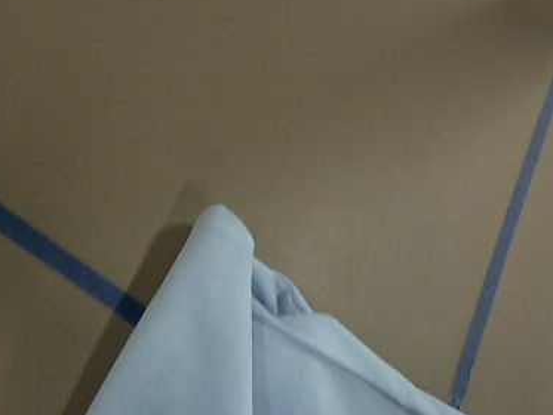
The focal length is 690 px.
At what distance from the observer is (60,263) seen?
28.2 cm

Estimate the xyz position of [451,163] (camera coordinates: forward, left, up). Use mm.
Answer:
(422, -103, 25)

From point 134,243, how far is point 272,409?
98mm

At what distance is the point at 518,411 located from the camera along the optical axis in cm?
38.5

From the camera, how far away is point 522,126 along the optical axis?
46.8cm

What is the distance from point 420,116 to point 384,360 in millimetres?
152

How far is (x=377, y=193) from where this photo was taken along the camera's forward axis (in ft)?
1.262

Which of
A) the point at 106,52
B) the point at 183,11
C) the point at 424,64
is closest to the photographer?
the point at 106,52

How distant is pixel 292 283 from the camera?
0.337 metres

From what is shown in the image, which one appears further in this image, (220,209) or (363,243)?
(363,243)

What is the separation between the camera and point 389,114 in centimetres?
40.9

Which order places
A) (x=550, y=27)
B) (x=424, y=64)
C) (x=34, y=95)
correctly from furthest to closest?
(x=550, y=27) > (x=424, y=64) > (x=34, y=95)

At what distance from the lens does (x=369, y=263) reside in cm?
36.7

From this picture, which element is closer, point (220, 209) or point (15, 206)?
point (15, 206)

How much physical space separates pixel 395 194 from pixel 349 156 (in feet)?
0.114

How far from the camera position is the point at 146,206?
12.25 inches

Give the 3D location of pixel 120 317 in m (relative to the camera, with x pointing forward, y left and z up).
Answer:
(0.288, 0.066, -0.047)

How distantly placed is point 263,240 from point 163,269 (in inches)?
2.16

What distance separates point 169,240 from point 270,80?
11.1 centimetres

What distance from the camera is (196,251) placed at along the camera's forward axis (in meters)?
0.306

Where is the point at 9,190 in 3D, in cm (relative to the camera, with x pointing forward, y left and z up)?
(28.2, 11.1, 0.7)

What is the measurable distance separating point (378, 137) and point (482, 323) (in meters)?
0.120

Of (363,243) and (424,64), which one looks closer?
(363,243)
